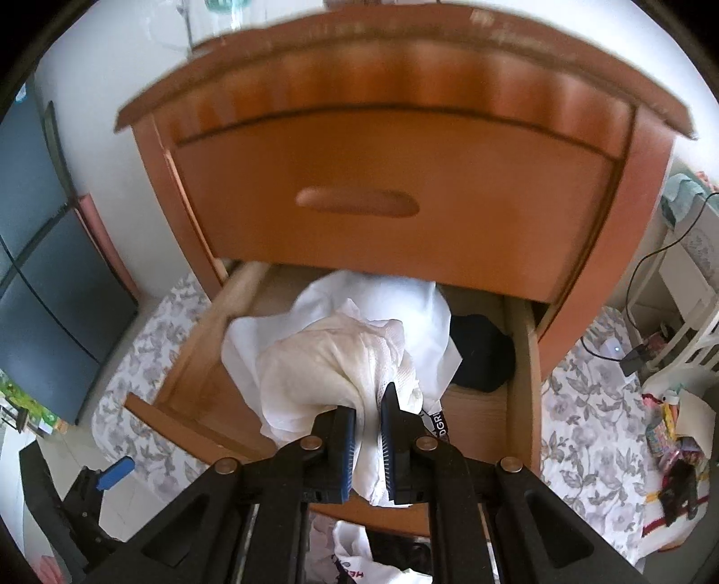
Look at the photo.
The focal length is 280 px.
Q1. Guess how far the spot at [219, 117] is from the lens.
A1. 15.6 centimeters

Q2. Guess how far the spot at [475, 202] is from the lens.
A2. 17.6 centimeters

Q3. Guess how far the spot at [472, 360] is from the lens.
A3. 27.8 centimeters

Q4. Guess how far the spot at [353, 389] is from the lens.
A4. 11.4 centimeters

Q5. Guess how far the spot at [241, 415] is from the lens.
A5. 27.5 centimeters

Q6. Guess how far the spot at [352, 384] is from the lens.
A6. 11.7 centimeters

